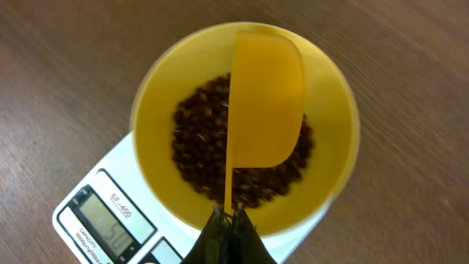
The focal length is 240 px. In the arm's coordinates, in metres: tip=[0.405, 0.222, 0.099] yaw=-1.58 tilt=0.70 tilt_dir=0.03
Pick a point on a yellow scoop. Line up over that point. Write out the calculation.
Yellow scoop: pixel (261, 61)
Where the gripper would land: (236, 208)
Offset right in the image ≈ 0.013 m
Offset up in the image ≈ 0.069 m
Image right, in the arm's axes = (cos(yaw), sin(yaw)) = (cos(-1.58), sin(-1.58)) = (-0.009, -1.000)
Image up, in the arm's axes = (-sin(yaw), cos(yaw)) = (1.000, -0.009)
Move = offset right * image right + offset up * image up = 0.013 * (-0.009, -1.000) + 0.069 * (1.000, -0.009) = (0.069, -0.014) m
Target = tip + move = (0.405, 0.222) + (0.069, -0.014) = (0.474, 0.208) m
Length of the move = sqrt(0.069^2 + (-0.014)^2) = 0.070 m
Lined up to begin with (within 0.02 m)? 0.070 >= 0.02, so no
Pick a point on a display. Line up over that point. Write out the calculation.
Display: pixel (111, 231)
Where the gripper would land: (236, 208)
Offset right in the image ≈ -0.095 m
Offset up in the image ≈ -0.017 m
Image right, in the arm's axes = (cos(yaw), sin(yaw)) = (cos(-1.58), sin(-1.58)) = (-0.009, -1.000)
Image up, in the arm's axes = (-sin(yaw), cos(yaw)) = (1.000, -0.009)
Move = offset right * image right + offset up * image up = -0.095 * (-0.009, -1.000) + (-0.017) * (1.000, -0.009) = (-0.016, 0.095) m
Target = tip + move = (0.405, 0.222) + (-0.016, 0.095) = (0.389, 0.317) m
Length of the move = sqrt((-0.016)^2 + 0.095^2) = 0.096 m
Lined up to begin with (within 0.02 m)? 0.096 >= 0.02, so no
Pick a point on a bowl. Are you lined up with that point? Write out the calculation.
Bowl: pixel (196, 61)
Where the gripper would land: (236, 208)
Offset right in the image ≈ -0.026 m
Offset up in the image ≈ 0.094 m
Image right, in the arm's axes = (cos(yaw), sin(yaw)) = (cos(-1.58), sin(-1.58)) = (-0.009, -1.000)
Image up, in the arm's axes = (-sin(yaw), cos(yaw)) = (1.000, -0.009)
Move = offset right * image right + offset up * image up = -0.026 * (-0.009, -1.000) + 0.094 * (1.000, -0.009) = (0.094, 0.025) m
Target = tip + move = (0.405, 0.222) + (0.094, 0.025) = (0.499, 0.247) m
Length of the move = sqrt(0.094^2 + 0.025^2) = 0.097 m
Lined up (within 0.02 m)? 0.097 >= 0.02, so no
